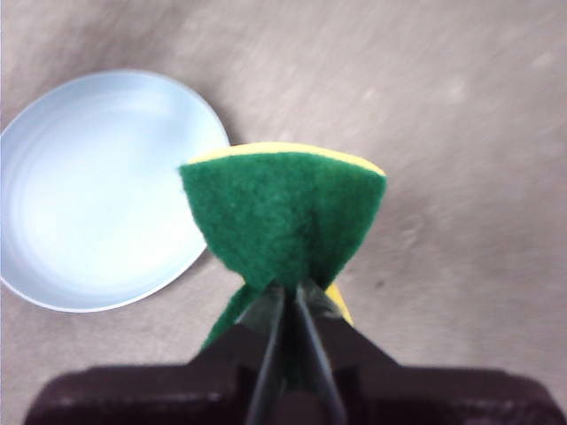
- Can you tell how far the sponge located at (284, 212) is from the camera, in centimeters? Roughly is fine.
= 14
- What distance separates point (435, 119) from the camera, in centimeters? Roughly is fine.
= 34
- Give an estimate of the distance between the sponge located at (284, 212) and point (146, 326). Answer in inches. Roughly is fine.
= 8
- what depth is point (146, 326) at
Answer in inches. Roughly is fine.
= 12
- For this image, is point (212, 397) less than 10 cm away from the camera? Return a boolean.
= true
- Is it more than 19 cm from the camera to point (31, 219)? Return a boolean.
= true
